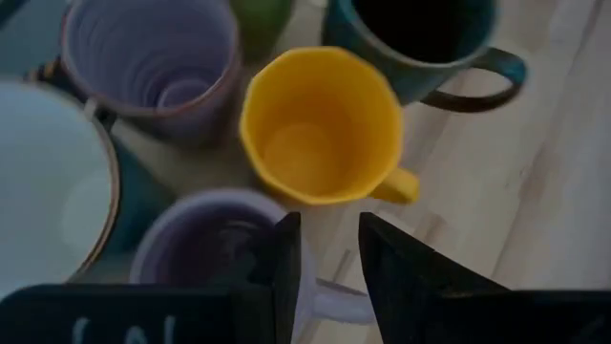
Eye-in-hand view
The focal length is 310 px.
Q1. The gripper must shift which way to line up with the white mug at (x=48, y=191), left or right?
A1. left

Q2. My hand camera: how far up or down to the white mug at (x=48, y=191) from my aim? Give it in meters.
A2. 0.010 m up

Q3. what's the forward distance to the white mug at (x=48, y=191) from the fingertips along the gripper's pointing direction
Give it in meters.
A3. 0.009 m

